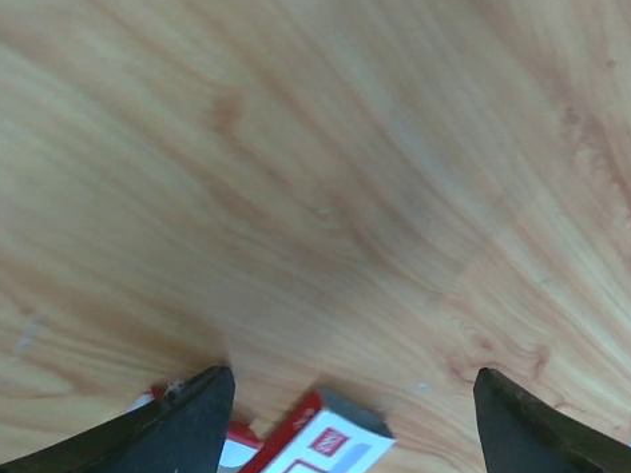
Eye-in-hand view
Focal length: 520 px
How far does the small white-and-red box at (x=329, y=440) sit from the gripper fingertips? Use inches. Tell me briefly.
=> Roughly 1.2 in.
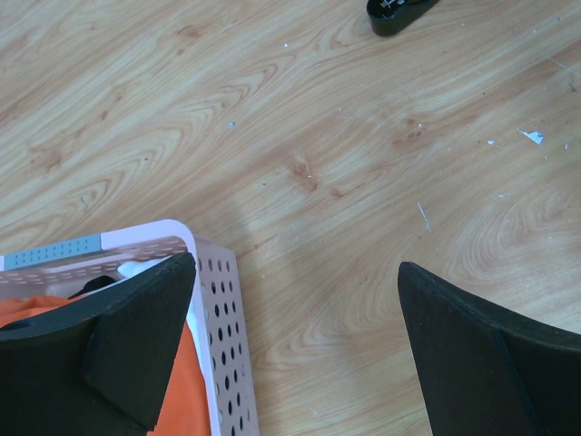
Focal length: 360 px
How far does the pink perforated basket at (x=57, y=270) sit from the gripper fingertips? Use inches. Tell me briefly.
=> Roughly 8.2 in.
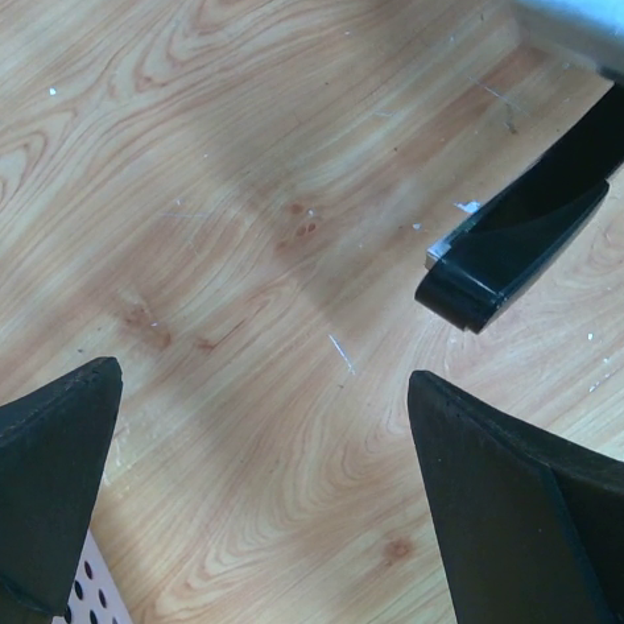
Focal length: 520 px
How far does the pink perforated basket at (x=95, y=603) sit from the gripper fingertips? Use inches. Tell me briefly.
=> Roughly 6.0 in.
